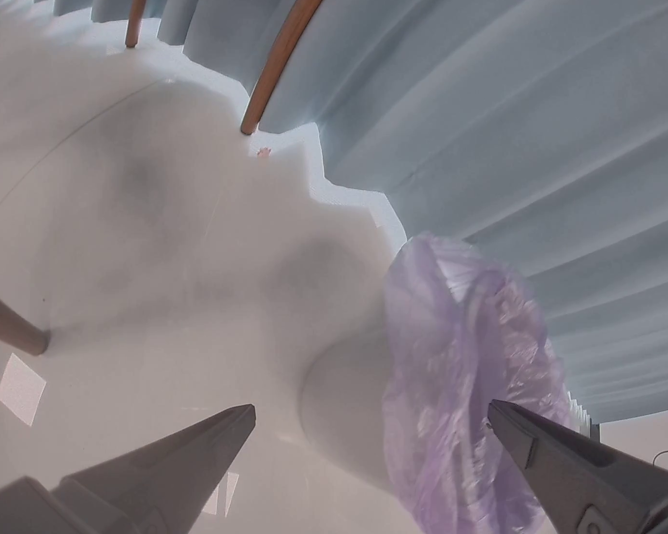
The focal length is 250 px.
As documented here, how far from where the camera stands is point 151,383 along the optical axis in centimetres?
21.8

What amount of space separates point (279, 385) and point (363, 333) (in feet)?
0.510

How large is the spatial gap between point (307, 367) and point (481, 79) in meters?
0.452

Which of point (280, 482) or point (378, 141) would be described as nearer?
point (280, 482)

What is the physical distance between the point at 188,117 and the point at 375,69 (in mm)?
313

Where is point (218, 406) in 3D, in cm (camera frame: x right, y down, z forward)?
(-13.2, 15.2, 24.5)

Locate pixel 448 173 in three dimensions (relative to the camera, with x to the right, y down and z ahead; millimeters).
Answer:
(198, -170, 403)

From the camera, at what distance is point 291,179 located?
1.402ft

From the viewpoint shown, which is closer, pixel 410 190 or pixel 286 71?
pixel 286 71

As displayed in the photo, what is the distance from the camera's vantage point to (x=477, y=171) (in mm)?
360

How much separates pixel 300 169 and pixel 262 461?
1.471 ft

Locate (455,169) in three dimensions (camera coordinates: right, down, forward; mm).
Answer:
(207, -172, 390)

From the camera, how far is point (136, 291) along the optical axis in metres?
0.246

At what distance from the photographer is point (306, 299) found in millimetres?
358

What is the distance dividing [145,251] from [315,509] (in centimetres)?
37.3

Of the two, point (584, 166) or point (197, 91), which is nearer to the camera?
point (584, 166)

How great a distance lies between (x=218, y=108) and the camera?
396mm

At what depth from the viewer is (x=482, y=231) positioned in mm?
471

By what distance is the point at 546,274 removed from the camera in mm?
481

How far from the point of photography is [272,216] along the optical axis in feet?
1.245

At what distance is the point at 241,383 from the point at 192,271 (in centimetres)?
14.6
